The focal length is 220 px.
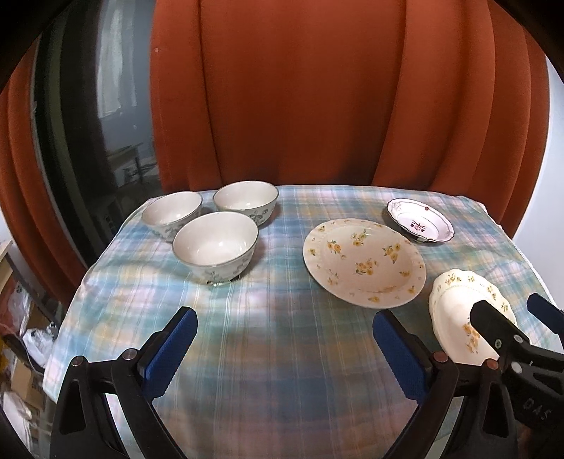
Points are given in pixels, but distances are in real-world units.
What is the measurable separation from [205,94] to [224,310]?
45.5 centimetres

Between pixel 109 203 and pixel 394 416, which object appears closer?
pixel 394 416

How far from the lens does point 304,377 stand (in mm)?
208

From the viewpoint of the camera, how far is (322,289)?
0.309 m

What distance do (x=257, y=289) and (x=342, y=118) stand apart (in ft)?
1.436

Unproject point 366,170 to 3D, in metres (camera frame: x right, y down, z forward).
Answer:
(0.226, -0.212, 0.546)

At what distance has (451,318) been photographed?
0.244 meters

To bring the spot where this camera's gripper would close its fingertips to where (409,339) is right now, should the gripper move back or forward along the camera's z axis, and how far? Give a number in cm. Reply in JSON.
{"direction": "back", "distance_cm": 5.6}

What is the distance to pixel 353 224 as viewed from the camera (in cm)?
38.5

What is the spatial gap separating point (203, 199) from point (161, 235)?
199 mm

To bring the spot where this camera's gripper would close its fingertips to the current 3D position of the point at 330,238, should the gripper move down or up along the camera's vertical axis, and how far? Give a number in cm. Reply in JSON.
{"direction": "up", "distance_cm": 4.8}

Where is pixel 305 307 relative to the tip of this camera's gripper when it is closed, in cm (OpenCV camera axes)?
(2.8, 4.7, 15.4)

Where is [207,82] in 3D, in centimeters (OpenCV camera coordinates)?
(-17.3, -36.4, 35.8)

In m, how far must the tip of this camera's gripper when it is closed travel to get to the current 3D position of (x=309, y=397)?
0.141

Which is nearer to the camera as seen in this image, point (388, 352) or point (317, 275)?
point (388, 352)

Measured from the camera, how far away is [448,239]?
0.356 metres

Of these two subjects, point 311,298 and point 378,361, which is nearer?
point 378,361

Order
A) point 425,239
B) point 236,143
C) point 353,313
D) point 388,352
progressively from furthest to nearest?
point 236,143 > point 425,239 > point 353,313 > point 388,352

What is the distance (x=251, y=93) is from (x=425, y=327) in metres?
0.555

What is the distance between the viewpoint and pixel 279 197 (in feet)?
1.703

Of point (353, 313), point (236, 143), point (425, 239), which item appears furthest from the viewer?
point (236, 143)

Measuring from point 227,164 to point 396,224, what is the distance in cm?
43.8

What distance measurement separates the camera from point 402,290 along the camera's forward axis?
26.3cm

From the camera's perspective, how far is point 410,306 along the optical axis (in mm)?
279

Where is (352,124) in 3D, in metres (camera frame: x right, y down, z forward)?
(0.168, -0.302, 0.459)

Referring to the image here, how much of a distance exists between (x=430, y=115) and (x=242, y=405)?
2.363 ft

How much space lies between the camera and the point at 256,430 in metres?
0.159
